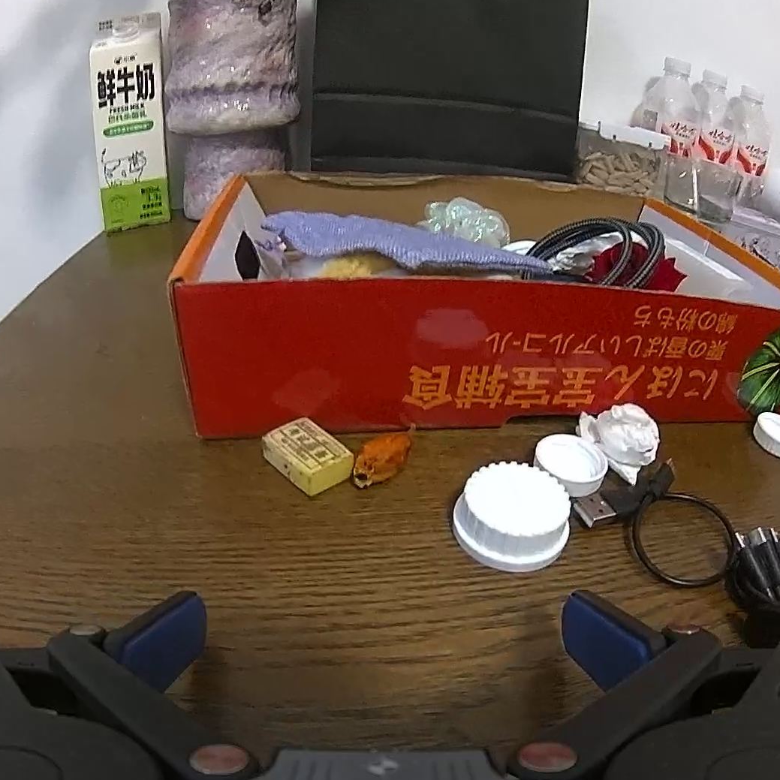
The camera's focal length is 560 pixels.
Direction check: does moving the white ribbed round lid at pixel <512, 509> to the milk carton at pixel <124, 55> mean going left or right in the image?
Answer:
Left.
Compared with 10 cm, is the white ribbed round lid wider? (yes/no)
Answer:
No.
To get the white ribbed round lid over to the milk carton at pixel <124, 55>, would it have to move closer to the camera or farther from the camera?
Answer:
Farther.
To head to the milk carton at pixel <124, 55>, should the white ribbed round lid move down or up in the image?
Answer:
Up.
